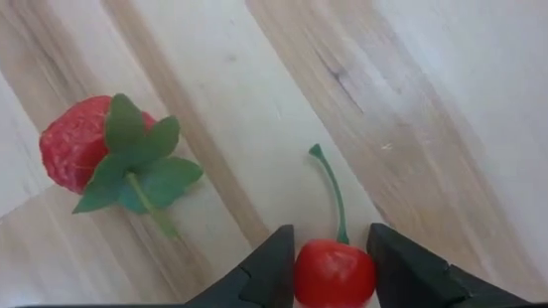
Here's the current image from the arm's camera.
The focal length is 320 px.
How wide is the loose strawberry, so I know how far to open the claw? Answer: The loose strawberry has a width of 17mm.
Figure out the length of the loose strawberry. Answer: The maximum extent of the loose strawberry is roughly 27mm.
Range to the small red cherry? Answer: The range from the camera to the small red cherry is 88mm.
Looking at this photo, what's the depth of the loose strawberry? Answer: The depth of the loose strawberry is 85mm.
